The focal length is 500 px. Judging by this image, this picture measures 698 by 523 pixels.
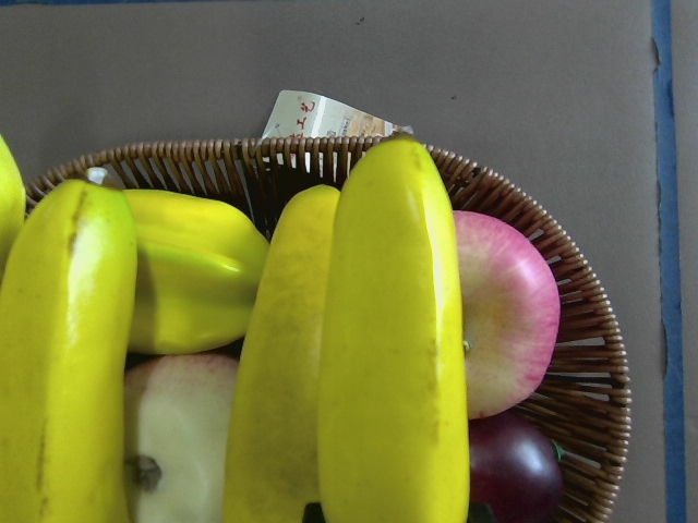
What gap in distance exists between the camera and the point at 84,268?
15.7 cm

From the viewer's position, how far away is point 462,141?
0.871ft

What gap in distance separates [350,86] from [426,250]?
0.17 meters

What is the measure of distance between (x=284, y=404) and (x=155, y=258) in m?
0.08

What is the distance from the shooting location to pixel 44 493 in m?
0.14

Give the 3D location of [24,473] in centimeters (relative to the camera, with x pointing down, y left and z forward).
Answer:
(6.1, 9.3, 14.3)

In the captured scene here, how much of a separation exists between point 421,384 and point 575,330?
0.438 feet

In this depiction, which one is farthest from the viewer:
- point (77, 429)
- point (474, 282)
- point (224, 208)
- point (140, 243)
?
point (224, 208)

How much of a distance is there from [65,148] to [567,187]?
26.8cm

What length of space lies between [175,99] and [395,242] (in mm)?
195

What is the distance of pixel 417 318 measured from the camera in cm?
12.3

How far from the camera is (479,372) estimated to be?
180 mm

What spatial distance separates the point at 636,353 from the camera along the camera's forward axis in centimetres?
25.7

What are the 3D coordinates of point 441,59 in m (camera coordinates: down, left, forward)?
(-0.107, -0.048, 0.268)

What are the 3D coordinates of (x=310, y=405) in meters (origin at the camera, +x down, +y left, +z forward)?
(0.045, 0.012, 0.156)

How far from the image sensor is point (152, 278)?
19.8 centimetres

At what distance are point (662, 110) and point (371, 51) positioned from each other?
156mm

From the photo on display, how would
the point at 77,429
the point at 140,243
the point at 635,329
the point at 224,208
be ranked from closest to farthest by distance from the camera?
the point at 77,429
the point at 140,243
the point at 224,208
the point at 635,329

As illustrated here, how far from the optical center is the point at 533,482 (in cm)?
19.9

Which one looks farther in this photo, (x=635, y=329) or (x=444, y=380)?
(x=635, y=329)

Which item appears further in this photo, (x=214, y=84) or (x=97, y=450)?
(x=214, y=84)

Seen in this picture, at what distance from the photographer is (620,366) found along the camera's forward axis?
0.21 m

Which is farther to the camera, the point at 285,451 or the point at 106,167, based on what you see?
the point at 106,167
